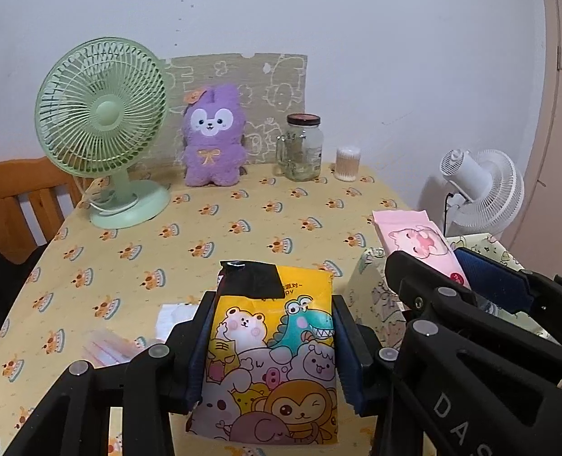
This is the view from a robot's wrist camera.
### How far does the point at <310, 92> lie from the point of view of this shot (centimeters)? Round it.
62cm

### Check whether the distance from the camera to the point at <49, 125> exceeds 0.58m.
nope

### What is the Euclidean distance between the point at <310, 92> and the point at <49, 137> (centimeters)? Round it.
56cm

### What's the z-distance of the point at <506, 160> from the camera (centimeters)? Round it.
60cm

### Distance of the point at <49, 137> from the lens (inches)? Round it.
11in

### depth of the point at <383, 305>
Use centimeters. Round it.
20cm

